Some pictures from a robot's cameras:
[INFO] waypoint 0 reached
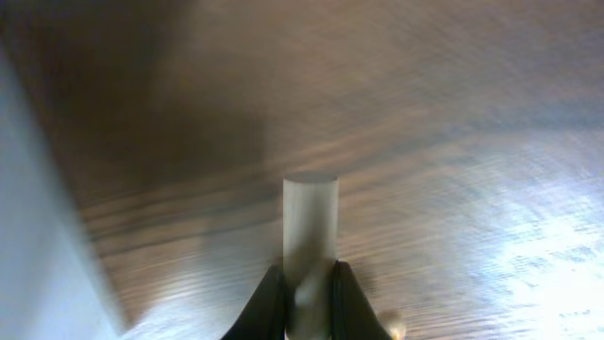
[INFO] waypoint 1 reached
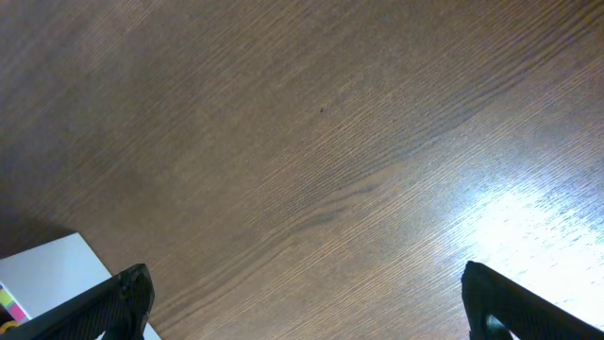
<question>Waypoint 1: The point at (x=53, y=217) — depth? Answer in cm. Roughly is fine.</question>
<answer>34 cm</answer>
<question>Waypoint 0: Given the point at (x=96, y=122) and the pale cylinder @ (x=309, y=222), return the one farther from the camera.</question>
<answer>the point at (x=96, y=122)</answer>
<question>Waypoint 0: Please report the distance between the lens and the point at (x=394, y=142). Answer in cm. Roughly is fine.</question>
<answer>12 cm</answer>
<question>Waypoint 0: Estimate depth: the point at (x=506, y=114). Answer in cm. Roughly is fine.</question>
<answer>11 cm</answer>
